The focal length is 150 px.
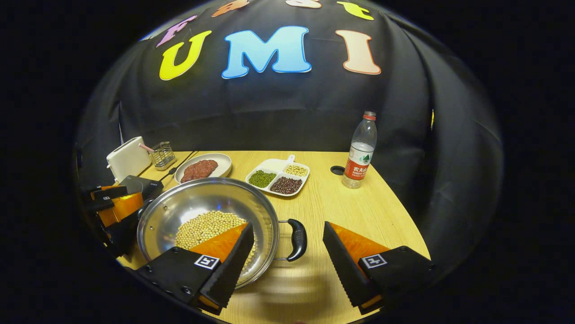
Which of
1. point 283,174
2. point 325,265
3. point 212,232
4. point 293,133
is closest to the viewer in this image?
point 325,265

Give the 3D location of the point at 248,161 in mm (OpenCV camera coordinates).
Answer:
(-149, -17, 515)

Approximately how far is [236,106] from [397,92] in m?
0.699

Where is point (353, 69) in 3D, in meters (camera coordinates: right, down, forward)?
(0.256, -0.431, 0.408)

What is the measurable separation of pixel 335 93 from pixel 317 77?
0.324ft

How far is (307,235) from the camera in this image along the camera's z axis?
244 mm

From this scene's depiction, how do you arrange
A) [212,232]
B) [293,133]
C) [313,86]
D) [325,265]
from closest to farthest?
[325,265], [212,232], [313,86], [293,133]

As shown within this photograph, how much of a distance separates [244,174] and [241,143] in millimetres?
224

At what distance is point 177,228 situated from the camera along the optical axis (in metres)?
0.208

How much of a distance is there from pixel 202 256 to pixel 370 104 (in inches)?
26.60

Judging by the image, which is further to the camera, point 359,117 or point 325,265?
point 359,117

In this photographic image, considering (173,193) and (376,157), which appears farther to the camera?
(376,157)

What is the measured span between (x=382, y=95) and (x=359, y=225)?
22.59 inches

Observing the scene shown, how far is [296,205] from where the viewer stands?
0.321m

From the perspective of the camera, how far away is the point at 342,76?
0.432m

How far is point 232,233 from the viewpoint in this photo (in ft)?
0.362

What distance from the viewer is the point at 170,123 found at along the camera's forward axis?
539 millimetres

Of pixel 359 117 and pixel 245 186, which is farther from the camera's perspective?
pixel 359 117

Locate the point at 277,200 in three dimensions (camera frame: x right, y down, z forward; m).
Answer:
(-0.027, 0.095, 0.340)

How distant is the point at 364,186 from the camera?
0.374 metres

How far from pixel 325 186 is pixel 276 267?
0.263 m

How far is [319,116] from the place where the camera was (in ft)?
1.730

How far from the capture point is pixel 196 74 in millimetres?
413
